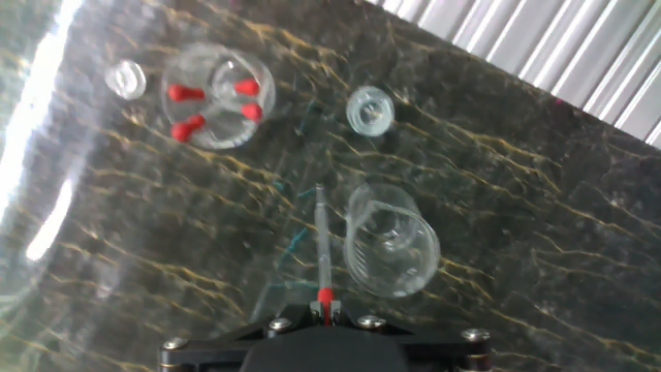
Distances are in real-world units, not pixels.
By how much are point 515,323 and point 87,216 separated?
520 millimetres

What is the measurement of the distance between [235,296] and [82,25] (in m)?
0.341

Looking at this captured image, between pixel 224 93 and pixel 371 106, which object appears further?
pixel 224 93

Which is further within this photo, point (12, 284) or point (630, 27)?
point (12, 284)

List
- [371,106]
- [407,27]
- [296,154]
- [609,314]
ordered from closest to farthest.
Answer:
[371,106]
[407,27]
[296,154]
[609,314]

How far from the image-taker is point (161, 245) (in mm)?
548

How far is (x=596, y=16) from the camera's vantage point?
47.5 cm

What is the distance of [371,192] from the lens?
0.524 metres

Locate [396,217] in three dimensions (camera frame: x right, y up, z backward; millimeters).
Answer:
(71, -41, -530)

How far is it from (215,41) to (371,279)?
0.314m

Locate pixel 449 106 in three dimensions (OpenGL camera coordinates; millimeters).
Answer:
(124, 80, -499)

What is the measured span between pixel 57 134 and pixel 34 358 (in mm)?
290

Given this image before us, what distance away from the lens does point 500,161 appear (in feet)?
1.678

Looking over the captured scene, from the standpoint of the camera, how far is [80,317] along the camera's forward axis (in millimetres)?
573

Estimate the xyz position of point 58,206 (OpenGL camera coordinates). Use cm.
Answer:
(-31.8, -2.8, -54.2)

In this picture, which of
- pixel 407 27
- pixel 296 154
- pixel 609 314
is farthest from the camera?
pixel 609 314

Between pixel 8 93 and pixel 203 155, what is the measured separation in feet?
0.727

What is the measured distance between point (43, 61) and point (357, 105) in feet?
1.120

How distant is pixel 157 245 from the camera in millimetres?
548

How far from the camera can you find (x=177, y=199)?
0.534 metres

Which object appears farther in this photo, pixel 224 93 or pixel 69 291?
pixel 69 291

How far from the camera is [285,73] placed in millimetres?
496

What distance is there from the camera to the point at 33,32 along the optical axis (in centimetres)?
49.4
